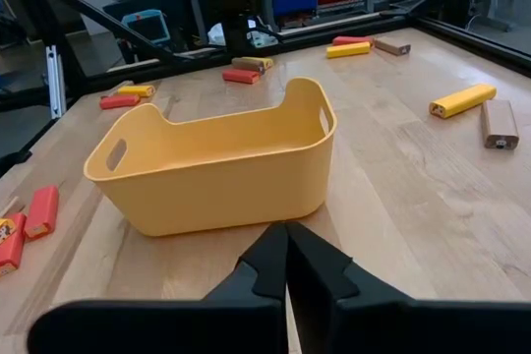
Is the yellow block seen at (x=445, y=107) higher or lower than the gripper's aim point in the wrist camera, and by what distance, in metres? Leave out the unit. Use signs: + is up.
+0.007
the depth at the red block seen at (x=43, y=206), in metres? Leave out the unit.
0.334
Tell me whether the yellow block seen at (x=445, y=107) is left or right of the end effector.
right
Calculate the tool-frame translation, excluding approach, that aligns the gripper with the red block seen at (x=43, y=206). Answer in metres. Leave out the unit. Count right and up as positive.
[-0.236, -0.090]
